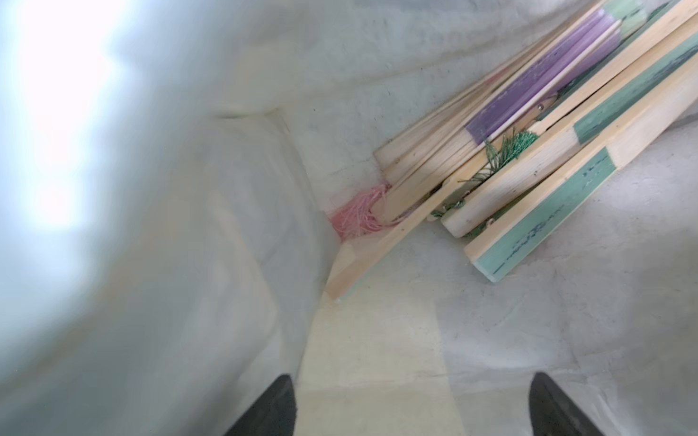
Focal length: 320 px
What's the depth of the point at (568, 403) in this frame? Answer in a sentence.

In camera coordinates, the point at (568, 403) has a depth of 7.4 centimeters.

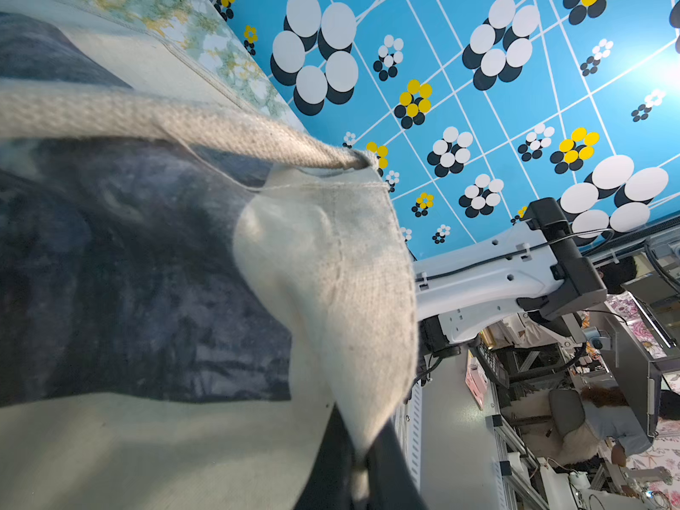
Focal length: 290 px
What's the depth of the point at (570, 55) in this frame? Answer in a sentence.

In camera coordinates, the point at (570, 55) has a depth of 51.3 centimeters.

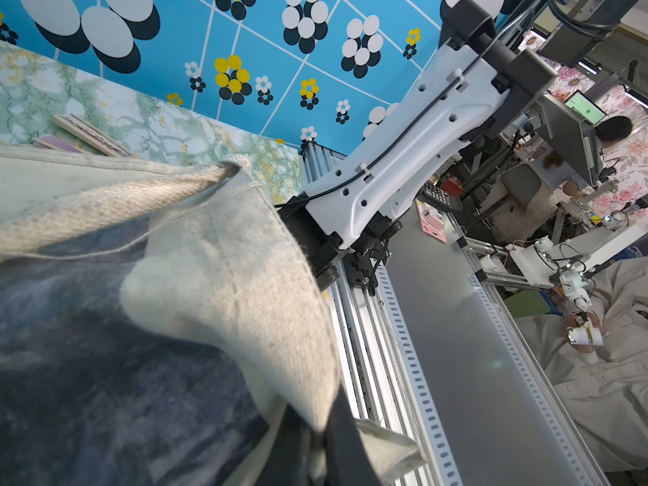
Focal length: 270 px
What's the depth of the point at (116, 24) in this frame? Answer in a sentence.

In camera coordinates, the point at (116, 24) has a depth of 44.6 centimeters.

